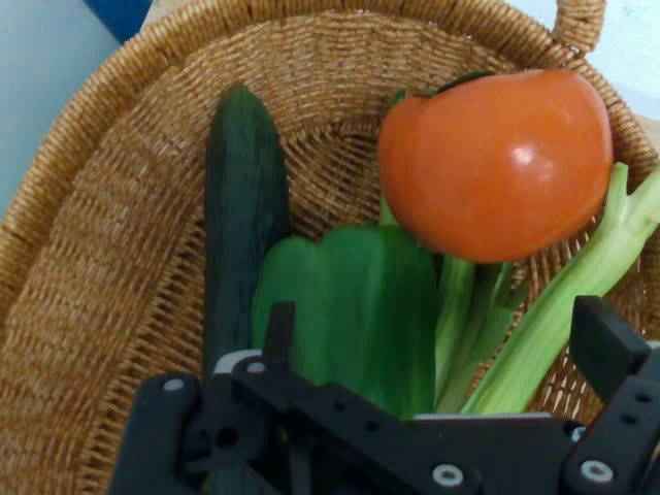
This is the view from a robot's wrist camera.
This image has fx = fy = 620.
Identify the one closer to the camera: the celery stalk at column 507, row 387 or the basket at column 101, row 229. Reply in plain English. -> Of the celery stalk at column 507, row 387 and the basket at column 101, row 229, nearest the camera position is the celery stalk.
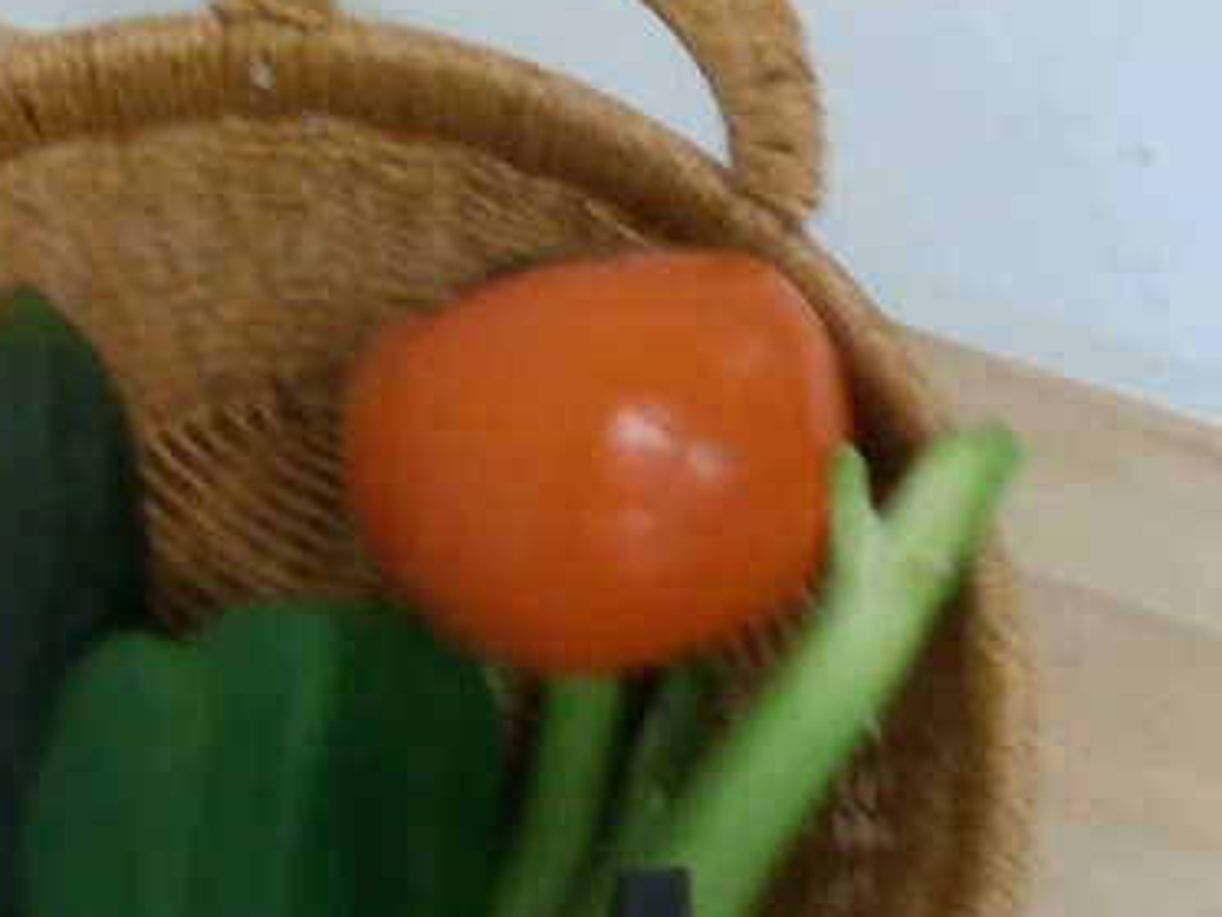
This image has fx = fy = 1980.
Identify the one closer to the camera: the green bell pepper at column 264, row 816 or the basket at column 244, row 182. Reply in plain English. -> Of the green bell pepper at column 264, row 816 and the basket at column 244, row 182, nearest the camera position is the green bell pepper.
